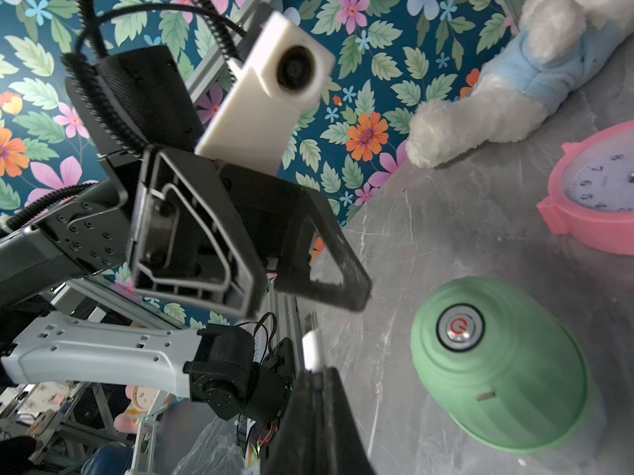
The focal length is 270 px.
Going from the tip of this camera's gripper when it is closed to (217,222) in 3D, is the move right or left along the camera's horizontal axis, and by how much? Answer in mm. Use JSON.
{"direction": "left", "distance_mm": 38}

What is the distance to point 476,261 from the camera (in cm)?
30.8

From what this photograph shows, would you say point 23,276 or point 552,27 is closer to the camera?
point 23,276

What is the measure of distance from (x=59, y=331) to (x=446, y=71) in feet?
2.498

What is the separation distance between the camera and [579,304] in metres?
0.219

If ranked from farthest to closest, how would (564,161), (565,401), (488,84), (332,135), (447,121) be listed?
(332,135), (488,84), (447,121), (564,161), (565,401)

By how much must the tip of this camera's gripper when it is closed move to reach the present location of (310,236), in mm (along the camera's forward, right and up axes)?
(65, -2, 49)

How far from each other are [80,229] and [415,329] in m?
0.253

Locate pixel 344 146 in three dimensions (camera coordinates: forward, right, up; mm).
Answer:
(597, 62, 192)

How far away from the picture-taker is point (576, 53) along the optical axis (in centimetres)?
29.5

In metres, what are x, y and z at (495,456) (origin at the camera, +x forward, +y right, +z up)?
(0.205, 0.132, -0.153)

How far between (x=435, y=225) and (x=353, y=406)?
0.247 meters

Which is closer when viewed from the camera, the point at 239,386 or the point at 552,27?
the point at 552,27

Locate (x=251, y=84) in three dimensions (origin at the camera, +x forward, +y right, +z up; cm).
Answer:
(12.9, -3.2, 7.1)

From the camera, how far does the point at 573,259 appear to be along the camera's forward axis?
0.239m

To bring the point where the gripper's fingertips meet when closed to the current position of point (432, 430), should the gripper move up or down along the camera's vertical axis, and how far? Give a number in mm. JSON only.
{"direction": "down", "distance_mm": 112}

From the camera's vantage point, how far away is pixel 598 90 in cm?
31.8

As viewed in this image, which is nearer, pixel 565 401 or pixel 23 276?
pixel 565 401

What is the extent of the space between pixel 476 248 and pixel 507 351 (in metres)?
0.198

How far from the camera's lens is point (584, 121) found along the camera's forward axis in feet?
1.011

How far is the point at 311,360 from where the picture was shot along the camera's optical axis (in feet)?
0.311

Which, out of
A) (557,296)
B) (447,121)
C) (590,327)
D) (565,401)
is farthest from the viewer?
(447,121)

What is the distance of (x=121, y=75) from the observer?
154 millimetres

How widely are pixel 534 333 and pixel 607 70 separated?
0.378m

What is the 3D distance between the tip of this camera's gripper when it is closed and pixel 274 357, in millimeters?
401

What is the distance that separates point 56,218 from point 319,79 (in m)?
0.213

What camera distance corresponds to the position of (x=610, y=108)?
29.4cm
